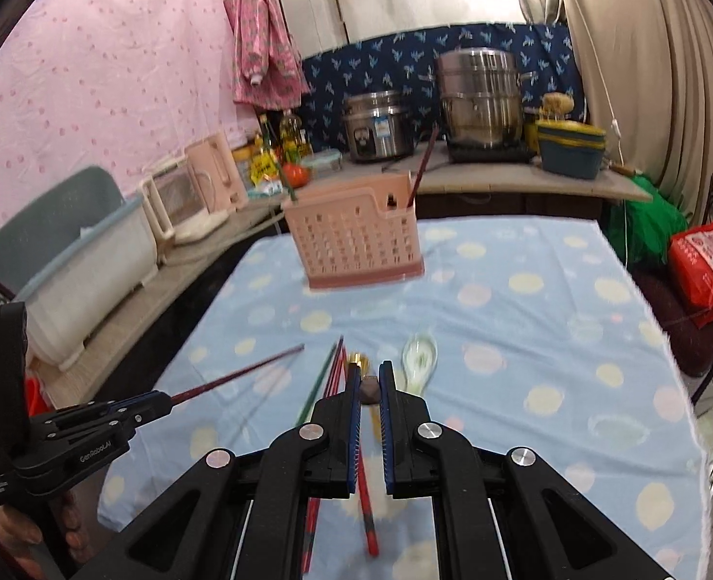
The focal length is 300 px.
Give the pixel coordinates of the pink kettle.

(214, 176)

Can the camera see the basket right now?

yes

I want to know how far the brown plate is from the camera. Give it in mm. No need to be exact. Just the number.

not in this picture

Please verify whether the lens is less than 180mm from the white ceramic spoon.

no

